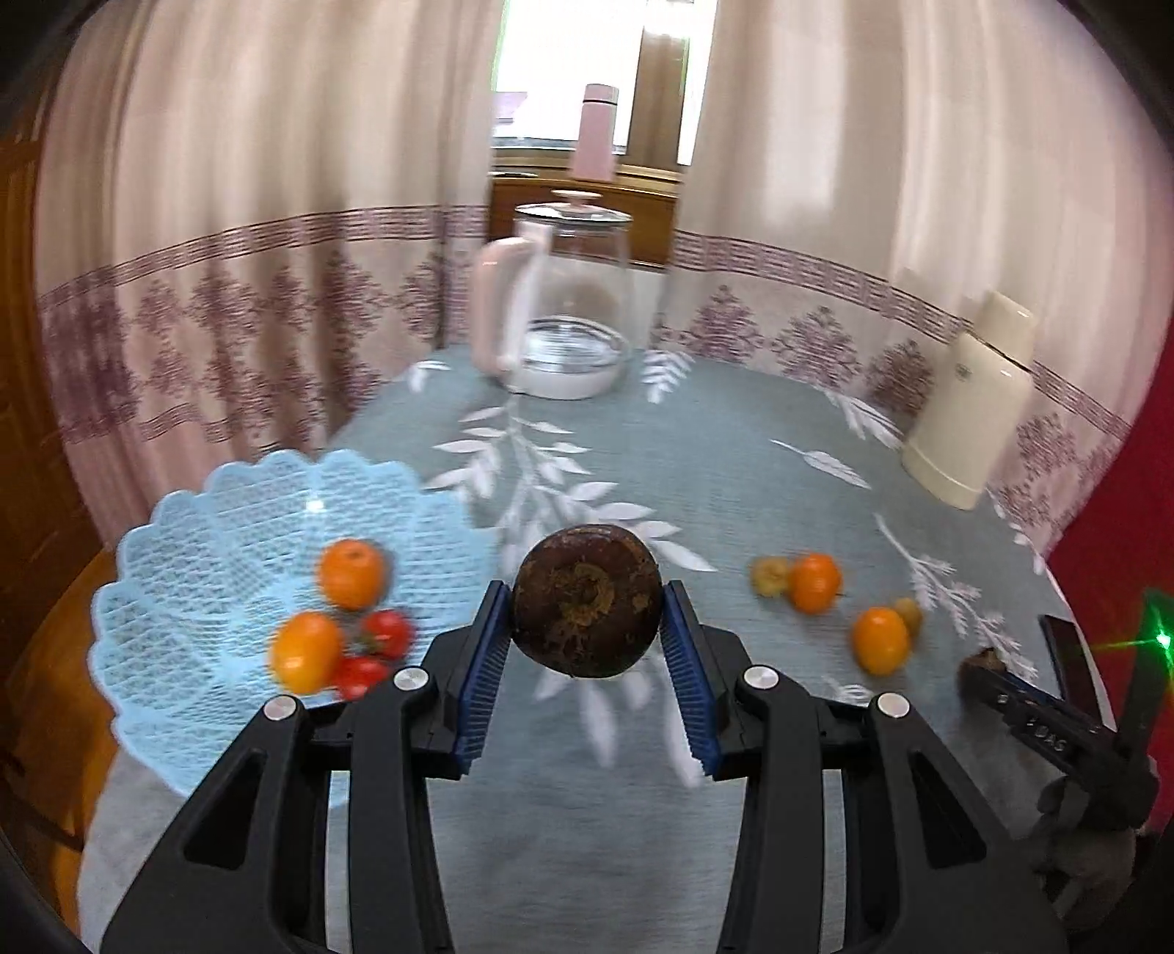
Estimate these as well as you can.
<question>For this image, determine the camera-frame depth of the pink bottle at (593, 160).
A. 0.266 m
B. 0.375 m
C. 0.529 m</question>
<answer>C</answer>
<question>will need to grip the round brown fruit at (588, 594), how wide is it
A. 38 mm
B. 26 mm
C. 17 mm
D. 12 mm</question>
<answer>A</answer>
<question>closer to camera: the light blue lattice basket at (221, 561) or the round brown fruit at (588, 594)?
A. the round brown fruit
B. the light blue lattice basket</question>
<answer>A</answer>
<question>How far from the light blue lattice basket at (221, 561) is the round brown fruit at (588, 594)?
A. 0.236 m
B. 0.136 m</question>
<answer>A</answer>
